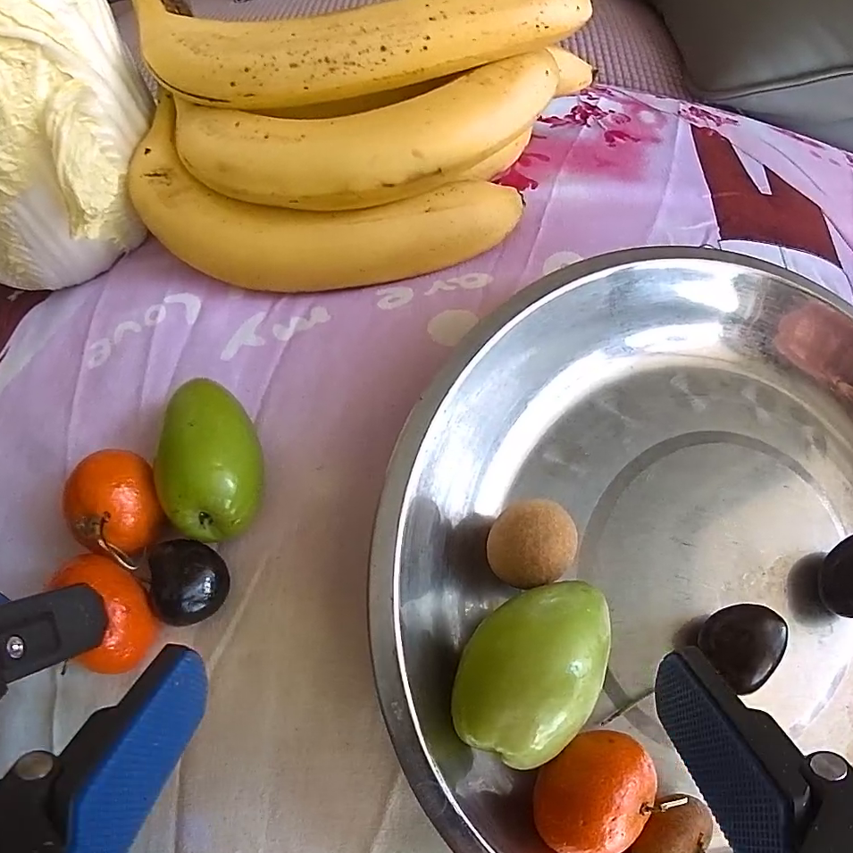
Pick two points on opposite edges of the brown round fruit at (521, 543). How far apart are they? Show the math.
Actual size ≈ 2.7 cm
Edge pixels: (487, 543), (578, 543)
Size in pixels = 578 - 487 = 91 px
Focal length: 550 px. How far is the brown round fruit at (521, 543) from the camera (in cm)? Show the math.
Depth = focal length * actual size / size in pixels = 550 * 2.7 / 91 = 16.3 cm
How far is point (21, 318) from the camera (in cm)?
22.1
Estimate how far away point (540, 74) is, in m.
0.177
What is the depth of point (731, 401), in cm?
18.6
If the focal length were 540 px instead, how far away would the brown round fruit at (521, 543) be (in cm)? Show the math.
Depth = focal length * actual size / size in pixels = 540 * 2.7 / 91 = 16.0 cm
